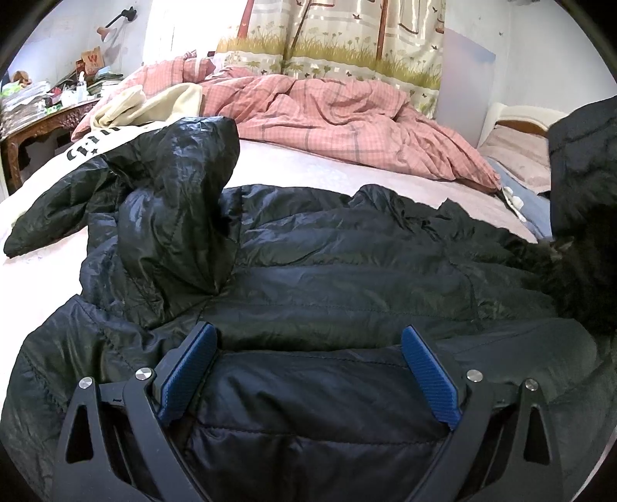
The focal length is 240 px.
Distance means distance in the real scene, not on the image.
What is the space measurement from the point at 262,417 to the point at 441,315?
140 millimetres

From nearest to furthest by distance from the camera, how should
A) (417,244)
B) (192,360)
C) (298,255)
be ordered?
(192,360), (298,255), (417,244)

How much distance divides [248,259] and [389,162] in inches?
17.01

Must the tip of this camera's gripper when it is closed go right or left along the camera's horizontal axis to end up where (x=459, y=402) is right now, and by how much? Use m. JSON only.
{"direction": "right", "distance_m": 0.050}

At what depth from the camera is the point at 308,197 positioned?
0.25m

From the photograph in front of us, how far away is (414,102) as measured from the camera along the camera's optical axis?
977 mm

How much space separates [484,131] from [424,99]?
0.48 m

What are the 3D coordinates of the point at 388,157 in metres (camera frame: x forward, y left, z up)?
(0.478, -0.182, 0.224)

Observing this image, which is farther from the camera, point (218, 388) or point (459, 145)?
point (459, 145)

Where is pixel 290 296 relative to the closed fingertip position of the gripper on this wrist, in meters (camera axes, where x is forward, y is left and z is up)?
(0.022, 0.010, 0.010)

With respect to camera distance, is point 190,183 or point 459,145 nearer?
point 190,183

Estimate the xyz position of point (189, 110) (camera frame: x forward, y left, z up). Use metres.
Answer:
(0.456, 0.295, 0.369)

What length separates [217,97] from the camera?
19.93 inches

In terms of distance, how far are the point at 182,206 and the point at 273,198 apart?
0.12m

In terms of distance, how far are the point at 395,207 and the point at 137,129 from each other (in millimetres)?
527

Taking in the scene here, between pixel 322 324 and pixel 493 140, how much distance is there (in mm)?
1356

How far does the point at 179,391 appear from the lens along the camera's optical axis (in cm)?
6.7

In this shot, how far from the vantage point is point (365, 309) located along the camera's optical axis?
14.7 centimetres

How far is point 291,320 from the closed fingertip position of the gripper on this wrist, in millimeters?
10

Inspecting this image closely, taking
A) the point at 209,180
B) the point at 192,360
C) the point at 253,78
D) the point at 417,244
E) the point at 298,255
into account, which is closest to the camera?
the point at 192,360

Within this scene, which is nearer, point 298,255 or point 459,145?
point 298,255

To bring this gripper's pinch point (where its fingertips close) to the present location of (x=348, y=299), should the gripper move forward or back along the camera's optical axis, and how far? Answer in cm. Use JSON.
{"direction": "forward", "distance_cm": 2.2}

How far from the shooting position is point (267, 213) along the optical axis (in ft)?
0.75

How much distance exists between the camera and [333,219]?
0.756 feet

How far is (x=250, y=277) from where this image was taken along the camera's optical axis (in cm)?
16.7

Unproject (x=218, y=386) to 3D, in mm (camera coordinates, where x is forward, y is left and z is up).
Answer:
(89, 39, -57)

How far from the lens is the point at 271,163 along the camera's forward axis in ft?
1.41
